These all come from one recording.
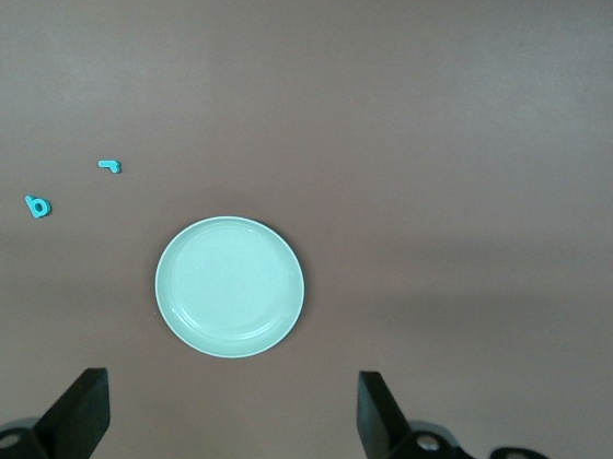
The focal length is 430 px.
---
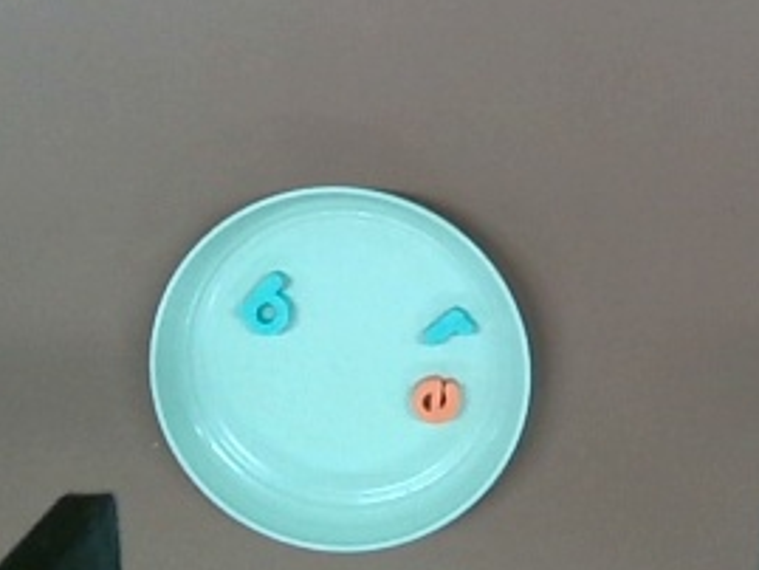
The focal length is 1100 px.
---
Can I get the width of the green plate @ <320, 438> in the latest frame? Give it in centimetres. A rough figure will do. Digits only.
20
